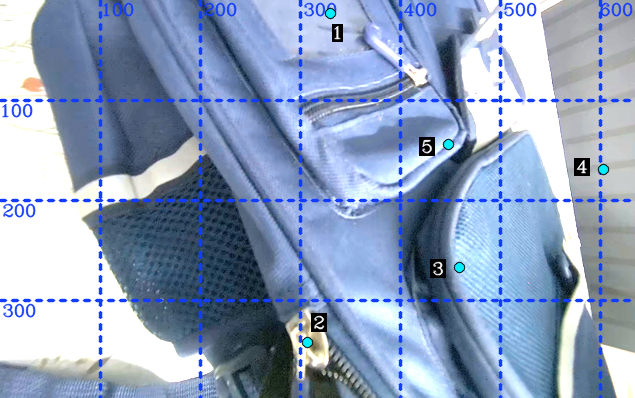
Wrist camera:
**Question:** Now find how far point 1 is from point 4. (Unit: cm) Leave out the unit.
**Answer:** 68.5

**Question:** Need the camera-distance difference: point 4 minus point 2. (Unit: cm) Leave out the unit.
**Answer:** 46.3

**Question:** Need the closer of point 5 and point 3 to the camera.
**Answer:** point 3

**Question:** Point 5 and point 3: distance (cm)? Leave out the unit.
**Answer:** 5.6

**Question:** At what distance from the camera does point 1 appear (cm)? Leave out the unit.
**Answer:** 11.2

